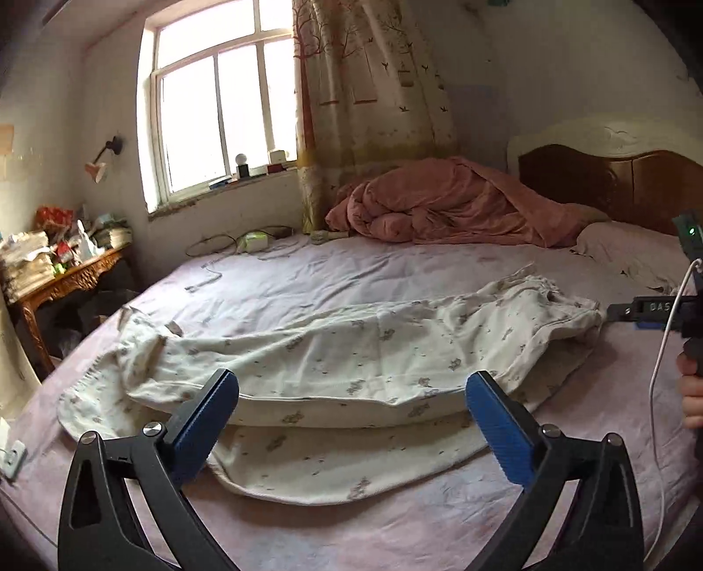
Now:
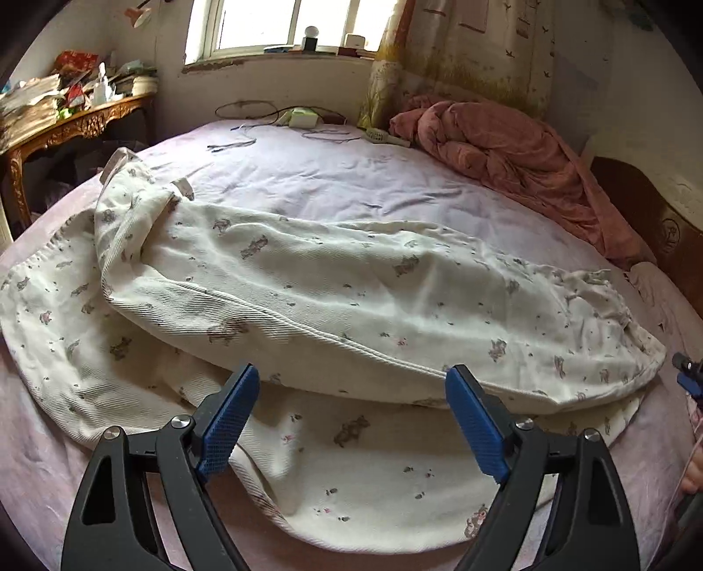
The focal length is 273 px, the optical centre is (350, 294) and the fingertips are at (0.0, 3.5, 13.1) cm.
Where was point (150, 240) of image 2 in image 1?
[152, 363]
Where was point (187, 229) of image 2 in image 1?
[174, 357]
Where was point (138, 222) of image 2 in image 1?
[139, 355]
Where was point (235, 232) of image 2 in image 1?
[201, 356]
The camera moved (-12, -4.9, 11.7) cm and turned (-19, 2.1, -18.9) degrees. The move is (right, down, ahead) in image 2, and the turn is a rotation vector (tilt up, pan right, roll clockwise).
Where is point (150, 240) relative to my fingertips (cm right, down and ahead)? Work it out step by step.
Match in image 1: (152, 363)
Lens distortion: too large to triangulate
Depth ≈ 18.9 cm
Right of the camera ≈ -17.7 cm
Down from the camera ≈ -4.7 cm
Offset = (right, down, depth) - fingertips = (-17.7, -4.7, 18.9) - (0.0, 3.5, 13.1) = (-17.7, -8.2, 5.8) cm
Is that point where the fingertips would close? no
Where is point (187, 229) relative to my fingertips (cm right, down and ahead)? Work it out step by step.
Match in image 1: (174, 357)
Lens distortion: too large to triangulate
Depth ≈ 20.8 cm
Right of the camera ≈ -14.6 cm
Down from the camera ≈ -5.8 cm
Offset = (right, down, depth) - fingertips = (-14.6, -5.8, 20.8) - (0.0, 3.5, 13.1) = (-14.6, -9.3, 7.7) cm
Is that point where the fingertips would close? no
